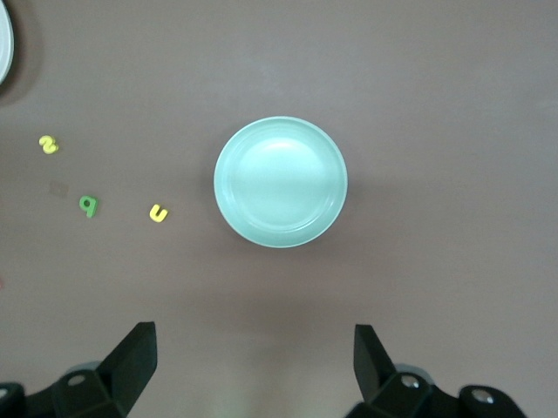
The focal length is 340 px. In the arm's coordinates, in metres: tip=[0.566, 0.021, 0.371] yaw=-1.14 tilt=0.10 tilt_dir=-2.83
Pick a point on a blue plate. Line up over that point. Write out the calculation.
Blue plate: pixel (280, 180)
Where the gripper would land: (274, 196)
Gap right in the picture ≈ 0.009 m
Gap up in the picture ≈ 0.024 m
Picture right, in the arm's axes = (cos(yaw), sin(yaw)) = (cos(-1.14), sin(-1.14)) = (0.418, -0.909)
Picture up, in the arm's axes = (-sin(yaw), cos(yaw)) = (0.909, 0.418)
Move = gap right × picture right + gap up × picture up = 0.009 × (0.418, -0.909) + 0.024 × (0.909, 0.418) = (0.026, 0.002) m
Target = tip + move = (0.566, 0.021) + (0.026, 0.002) = (0.592, 0.023) m
Length of the move = √(0.026² + 0.002²) = 0.026 m
Lined up to begin with (within 0.02 m)? 0.026 ≥ 0.02, so no
